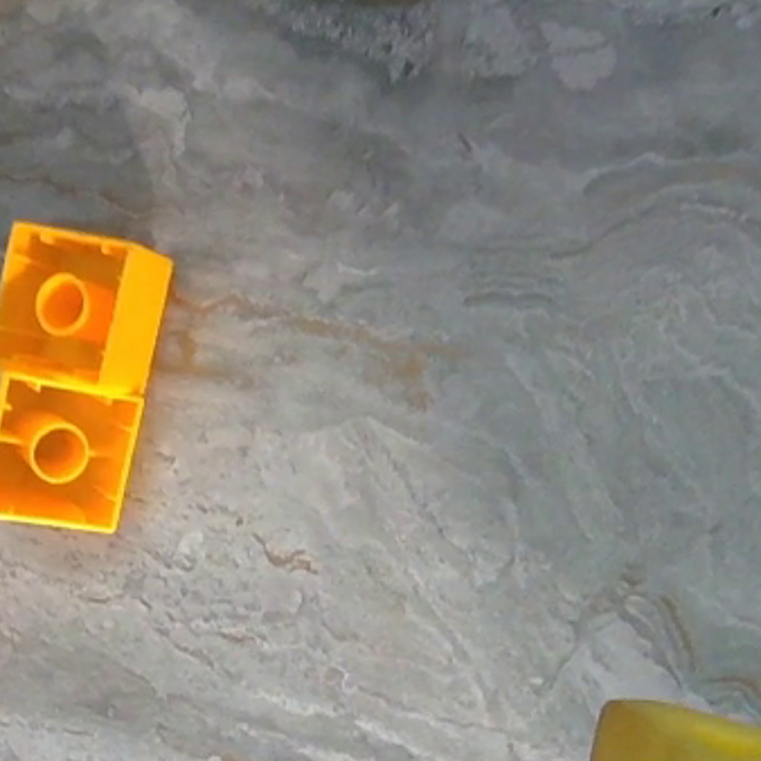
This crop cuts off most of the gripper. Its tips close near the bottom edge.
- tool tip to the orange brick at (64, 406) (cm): 12
